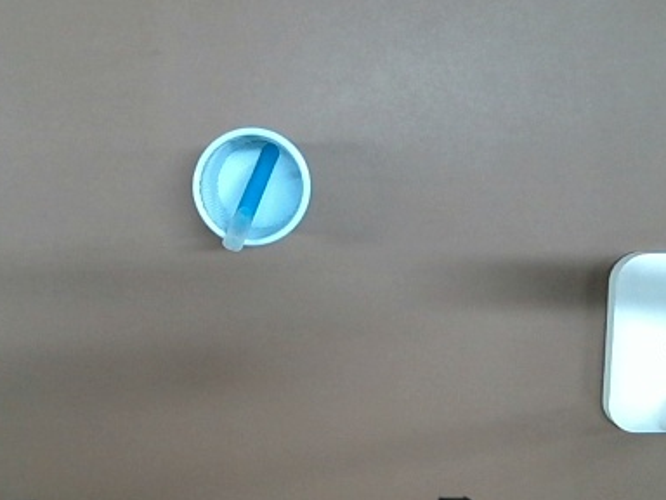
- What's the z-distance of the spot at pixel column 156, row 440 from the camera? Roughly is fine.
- around 64 centimeters
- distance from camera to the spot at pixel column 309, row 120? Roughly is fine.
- around 60 centimeters
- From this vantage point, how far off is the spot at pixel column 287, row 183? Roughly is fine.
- around 60 centimeters
